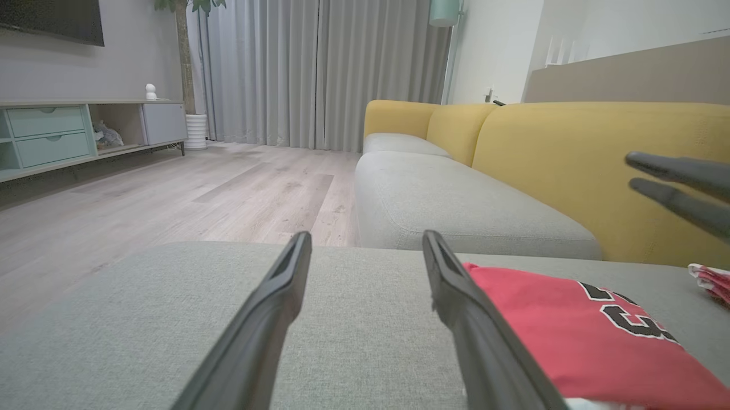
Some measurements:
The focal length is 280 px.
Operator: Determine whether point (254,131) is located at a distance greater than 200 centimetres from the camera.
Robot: Yes
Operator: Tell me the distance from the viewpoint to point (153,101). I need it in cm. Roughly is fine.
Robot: 212 centimetres
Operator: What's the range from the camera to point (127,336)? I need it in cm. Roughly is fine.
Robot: 24 centimetres
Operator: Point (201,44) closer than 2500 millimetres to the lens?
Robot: No
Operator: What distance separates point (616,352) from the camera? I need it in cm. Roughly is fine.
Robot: 21 centimetres
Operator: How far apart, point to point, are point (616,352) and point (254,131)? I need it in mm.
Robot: 3922 millimetres
